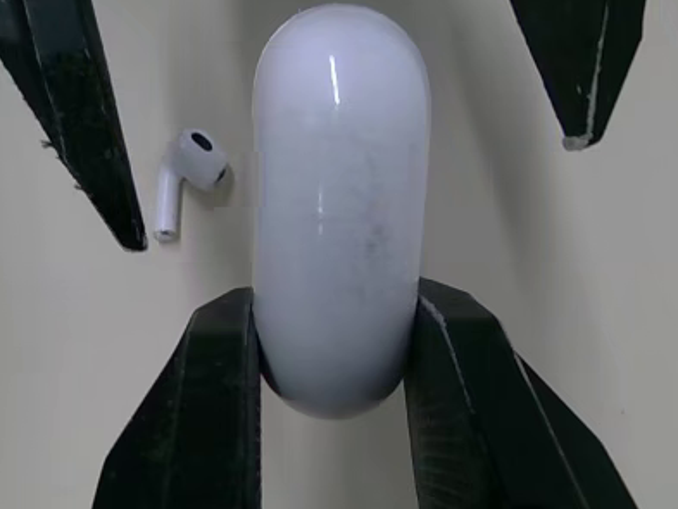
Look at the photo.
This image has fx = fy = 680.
Input: camera to the spot at <589, 90> distance pls
[a] 11 cm [b] 21 cm [c] 5 cm
Output: [a]
Input: Is the spot at <206, 102> at a shallower depth than the spot at <416, 295>?
[a] No [b] Yes
Output: [a]
Input: Estimate the distance that separates the spot at <494, 446> and the earbud case at <337, 201>.
[a] 1 cm [b] 3 cm
Output: [b]
Input: How far is it from the spot at <416, 295> over to the spot at <206, 102>?
[a] 22 cm [b] 12 cm
Output: [b]
Input: does the earbud case at <337, 201> sit further than 11 cm away from the lens
[a] No [b] Yes
Output: [a]
Input: Could you estimate how far the spot at <66, 138> is from the camera?
[a] 8 cm [b] 4 cm [c] 15 cm [d] 2 cm
Output: [a]
